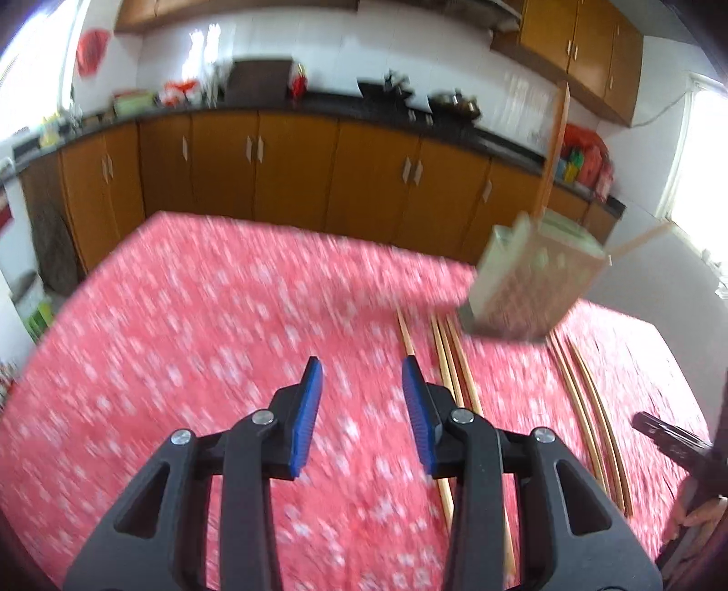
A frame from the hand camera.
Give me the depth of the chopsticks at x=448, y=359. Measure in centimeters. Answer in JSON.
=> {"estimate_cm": 25.3}
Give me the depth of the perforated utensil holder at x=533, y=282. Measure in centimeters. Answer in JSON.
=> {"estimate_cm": 23.8}
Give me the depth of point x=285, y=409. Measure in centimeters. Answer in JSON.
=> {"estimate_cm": 8.1}
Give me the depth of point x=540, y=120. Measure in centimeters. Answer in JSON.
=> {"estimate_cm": 142.0}
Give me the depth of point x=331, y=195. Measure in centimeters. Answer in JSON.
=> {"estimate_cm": 130.9}
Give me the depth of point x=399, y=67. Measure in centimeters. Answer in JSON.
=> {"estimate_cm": 128.4}
